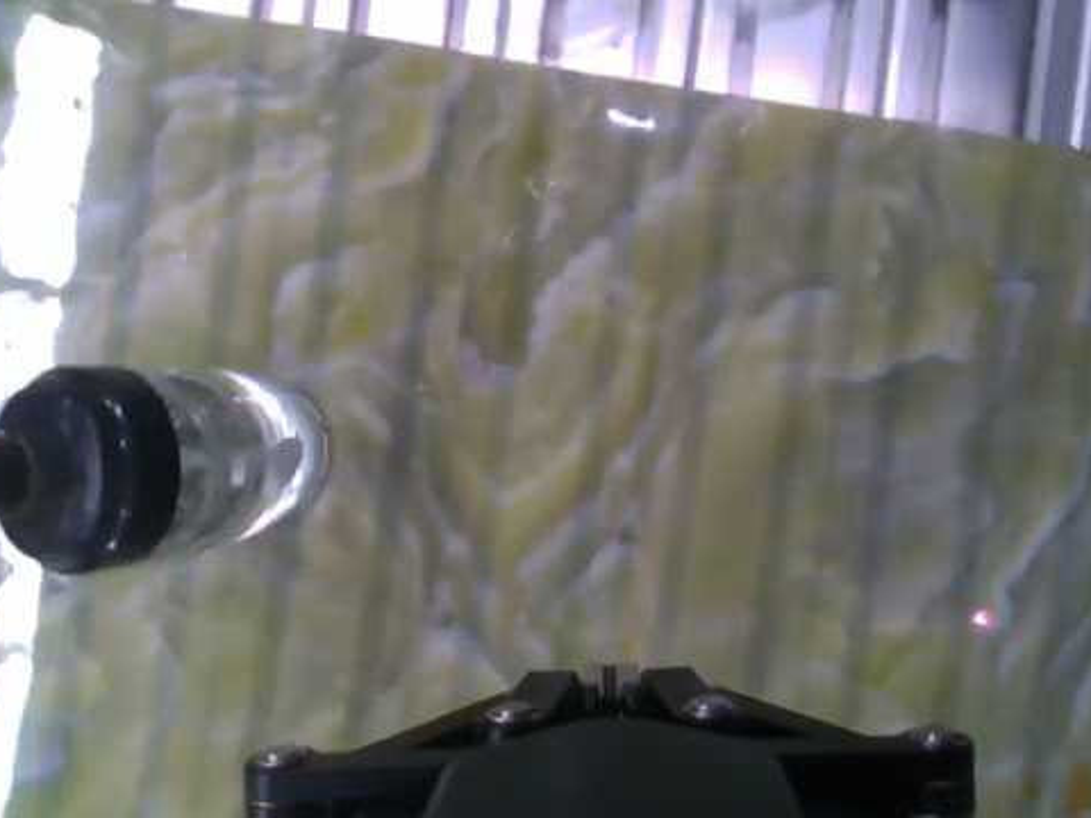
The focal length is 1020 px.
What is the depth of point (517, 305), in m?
0.427
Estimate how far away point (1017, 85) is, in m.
0.435
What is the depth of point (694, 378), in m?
0.428
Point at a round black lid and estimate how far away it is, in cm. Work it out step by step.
Pixel: (89, 421)
Opposite edges: (87, 369), (87, 571)
Size in pixels = 571 - 369 = 202 px
Actual size ≈ 6.0 cm
Depth = focal length × actual size / size in pixels = 1020 × 6.0 / 202 = 30.3 cm
